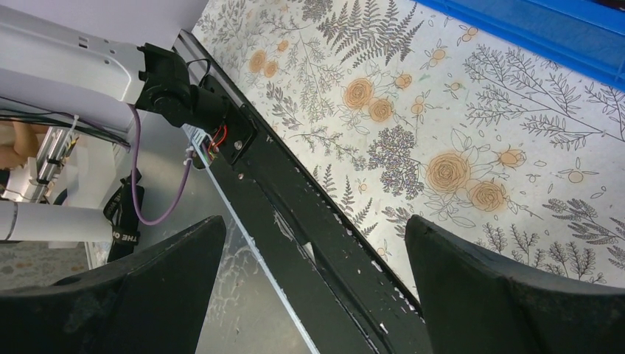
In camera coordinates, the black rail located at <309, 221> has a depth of 0.394 m.
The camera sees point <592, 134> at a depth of 0.247 m.
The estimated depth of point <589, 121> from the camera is 0.249 m.
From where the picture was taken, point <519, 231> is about 0.263 m away.
